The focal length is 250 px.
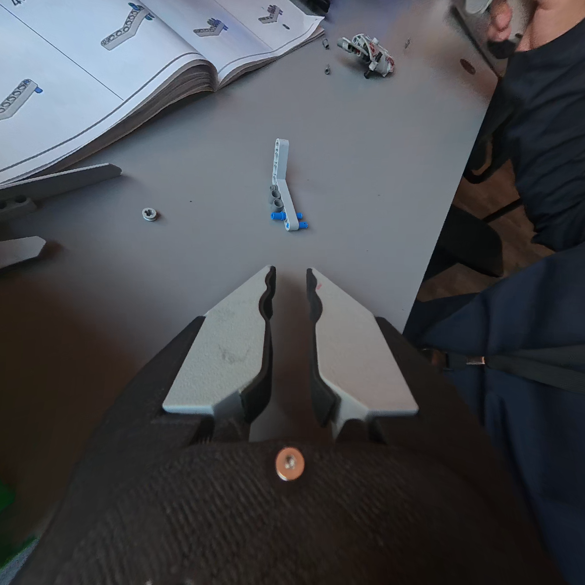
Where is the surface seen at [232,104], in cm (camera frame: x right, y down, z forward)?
(-5.1, -15.7, 20.6)

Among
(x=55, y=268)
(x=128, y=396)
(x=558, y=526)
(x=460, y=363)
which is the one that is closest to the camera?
(x=128, y=396)

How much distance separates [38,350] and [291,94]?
0.275 metres

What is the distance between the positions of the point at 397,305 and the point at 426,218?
0.358ft

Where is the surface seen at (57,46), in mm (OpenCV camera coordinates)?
(-146, -153, 152)

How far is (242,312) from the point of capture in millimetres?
97

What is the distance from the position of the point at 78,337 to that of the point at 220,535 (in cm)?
12.3

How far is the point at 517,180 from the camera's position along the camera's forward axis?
0.400 meters

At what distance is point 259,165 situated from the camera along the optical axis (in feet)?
0.638

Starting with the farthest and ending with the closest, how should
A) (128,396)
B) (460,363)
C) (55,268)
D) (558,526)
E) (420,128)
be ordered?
(420,128) > (460,363) > (558,526) > (55,268) > (128,396)

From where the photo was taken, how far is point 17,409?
10.5 centimetres

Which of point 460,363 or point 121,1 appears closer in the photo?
point 121,1

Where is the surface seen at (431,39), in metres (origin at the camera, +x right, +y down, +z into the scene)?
(0.231, -0.420, 0.408)

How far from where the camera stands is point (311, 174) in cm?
21.2

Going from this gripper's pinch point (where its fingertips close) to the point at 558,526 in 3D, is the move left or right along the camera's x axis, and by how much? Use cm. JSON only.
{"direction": "right", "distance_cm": 16.6}

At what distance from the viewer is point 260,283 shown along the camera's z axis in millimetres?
114

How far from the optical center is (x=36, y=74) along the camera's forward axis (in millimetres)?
147

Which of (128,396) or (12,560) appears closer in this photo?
(128,396)

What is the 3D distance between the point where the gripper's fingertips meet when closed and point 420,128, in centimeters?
28.5

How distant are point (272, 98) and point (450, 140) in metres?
0.241

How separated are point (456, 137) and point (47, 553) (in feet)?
1.497

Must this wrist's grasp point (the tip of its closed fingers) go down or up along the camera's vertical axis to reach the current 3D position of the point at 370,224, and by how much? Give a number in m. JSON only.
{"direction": "up", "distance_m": 0.045}

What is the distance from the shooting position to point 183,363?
0.248 feet

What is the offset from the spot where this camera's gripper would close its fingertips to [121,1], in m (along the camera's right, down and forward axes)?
(-0.113, -0.177, 0.010)

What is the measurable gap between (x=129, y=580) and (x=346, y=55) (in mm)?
427

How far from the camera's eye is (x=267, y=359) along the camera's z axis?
7.7cm

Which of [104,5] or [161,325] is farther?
[104,5]
